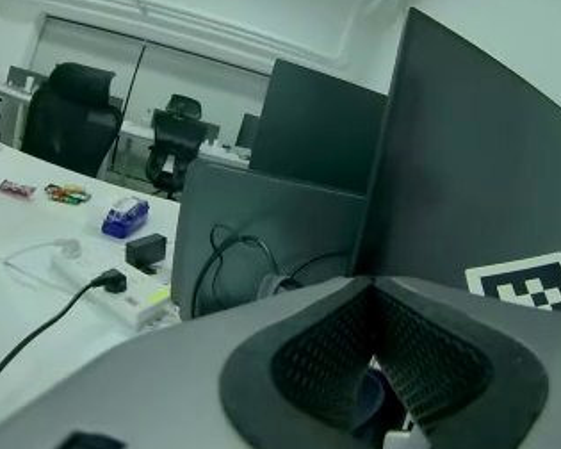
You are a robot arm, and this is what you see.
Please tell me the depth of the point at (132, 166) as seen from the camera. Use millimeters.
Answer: 3527 millimeters or so.
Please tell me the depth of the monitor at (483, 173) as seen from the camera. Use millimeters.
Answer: The monitor at (483, 173) sits about 232 millimeters away.
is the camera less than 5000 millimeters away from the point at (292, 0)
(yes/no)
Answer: Yes
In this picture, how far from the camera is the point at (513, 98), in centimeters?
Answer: 21.2 centimeters, roughly.
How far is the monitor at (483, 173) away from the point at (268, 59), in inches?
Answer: About 127.2 inches.
